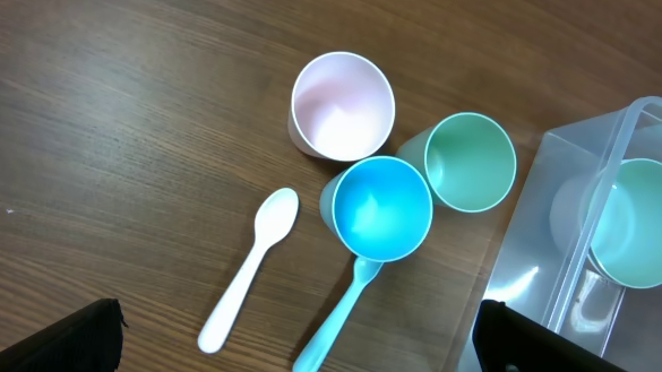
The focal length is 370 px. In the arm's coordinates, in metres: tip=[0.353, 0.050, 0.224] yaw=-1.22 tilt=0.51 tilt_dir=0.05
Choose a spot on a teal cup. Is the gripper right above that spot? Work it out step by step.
Teal cup: pixel (625, 256)
Going straight down, the gripper lands at: (255, 233)
Error right in the picture: about 0.371 m
Error up in the picture: about -0.025 m
Picture right, in the arm's axes = (cos(yaw), sin(yaw)) = (cos(-1.22), sin(-1.22)) = (0.344, -0.939)
Picture up, in the arm's axes = (-sin(yaw), cos(yaw)) = (0.939, 0.344)
Move = error right * picture right + error up * picture up = 0.371 * (0.344, -0.939) + (-0.025) * (0.939, 0.344) = (0.104, -0.357) m
New position = tip + move = (0.353, 0.050) + (0.104, -0.357) = (0.457, -0.307) m
Distance to move = sqrt(0.104^2 + (-0.357)^2) = 0.372 m
Lined up (within 0.02 m)? 0.372 >= 0.02, so no
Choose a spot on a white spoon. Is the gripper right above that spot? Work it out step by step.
White spoon: pixel (275, 216)
Going straight down, the gripper lands at: (255, 233)
Error right in the picture: about 0.017 m
Error up in the picture: about 0.015 m
Picture right, in the arm's axes = (cos(yaw), sin(yaw)) = (cos(-1.22), sin(-1.22)) = (0.344, -0.939)
Picture up, in the arm's axes = (-sin(yaw), cos(yaw)) = (0.939, 0.344)
Move = error right * picture right + error up * picture up = 0.017 * (0.344, -0.939) + 0.015 * (0.939, 0.344) = (0.020, -0.011) m
New position = tip + move = (0.353, 0.050) + (0.020, -0.011) = (0.373, 0.039) m
Distance to move = sqrt(0.020^2 + (-0.011)^2) = 0.023 m
Lined up (within 0.02 m)? 0.023 >= 0.02, so no
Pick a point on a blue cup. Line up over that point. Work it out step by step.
Blue cup: pixel (376, 201)
Going straight down, the gripper lands at: (255, 233)
Error right in the picture: about 0.108 m
Error up in the picture: about 0.028 m
Picture right, in the arm's axes = (cos(yaw), sin(yaw)) = (cos(-1.22), sin(-1.22)) = (0.344, -0.939)
Picture up, in the arm's axes = (-sin(yaw), cos(yaw)) = (0.939, 0.344)
Move = error right * picture right + error up * picture up = 0.108 * (0.344, -0.939) + 0.028 * (0.939, 0.344) = (0.063, -0.092) m
New position = tip + move = (0.353, 0.050) + (0.063, -0.092) = (0.416, -0.042) m
Distance to move = sqrt(0.063^2 + (-0.092)^2) = 0.112 m
Lined up to begin with (within 0.02 m)? 0.112 >= 0.02, so no
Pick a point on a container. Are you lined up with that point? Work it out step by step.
Container: pixel (547, 282)
Going straight down, the gripper lands at: (255, 233)
Error right in the picture: about 0.231 m
Error up in the picture: about -0.035 m
Picture right, in the arm's axes = (cos(yaw), sin(yaw)) = (cos(-1.22), sin(-1.22)) = (0.344, -0.939)
Picture up, in the arm's axes = (-sin(yaw), cos(yaw)) = (0.939, 0.344)
Move = error right * picture right + error up * picture up = 0.231 * (0.344, -0.939) + (-0.035) * (0.939, 0.344) = (0.047, -0.229) m
New position = tip + move = (0.353, 0.050) + (0.047, -0.229) = (0.400, -0.179) m
Distance to move = sqrt(0.047^2 + (-0.229)^2) = 0.234 m
Lined up (within 0.02 m)? 0.234 >= 0.02, so no
